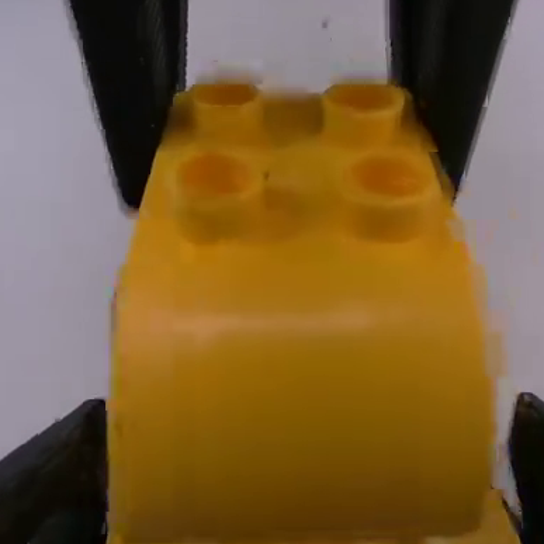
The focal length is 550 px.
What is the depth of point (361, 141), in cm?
6.6
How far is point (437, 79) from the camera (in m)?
0.067
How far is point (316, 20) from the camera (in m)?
0.227
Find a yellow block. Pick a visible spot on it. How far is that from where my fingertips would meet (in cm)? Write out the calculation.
Where the fingertips would meet: pixel (313, 427), depth: about 9.5 cm
Yellow block: pixel (302, 387), depth: about 4.9 cm
Ahead = object depth - fingertip depth = 4.9 - 9.5 = -4.6 cm
Right of the fingertips: about -0.1 cm
Down from the fingertips: about -2.1 cm
Distance = sqrt(ahead^2 + right^2 + down^2) = sqrt((-4.6)^2 + (-0.1)^2 + (-2.1)^2) = 5.1 cm
